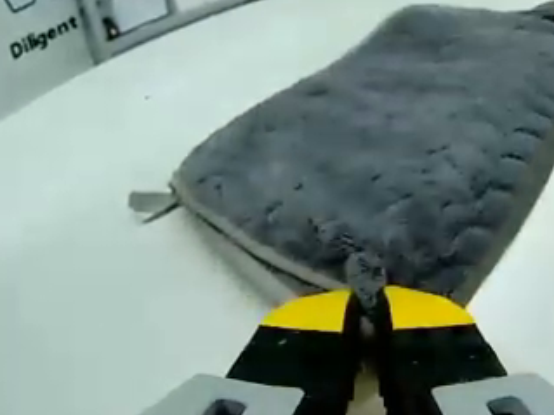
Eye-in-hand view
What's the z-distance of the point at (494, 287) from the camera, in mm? About 124 millimeters from the camera.
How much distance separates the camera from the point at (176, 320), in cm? Roughly 16.2 centimeters.
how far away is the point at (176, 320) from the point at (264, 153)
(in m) Roughly 0.093 meters in a straight line.
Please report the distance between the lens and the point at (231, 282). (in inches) Looks like 6.7 inches.
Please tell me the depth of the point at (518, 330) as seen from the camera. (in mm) Looks like 106 millimeters.
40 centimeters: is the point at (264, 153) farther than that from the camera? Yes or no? no
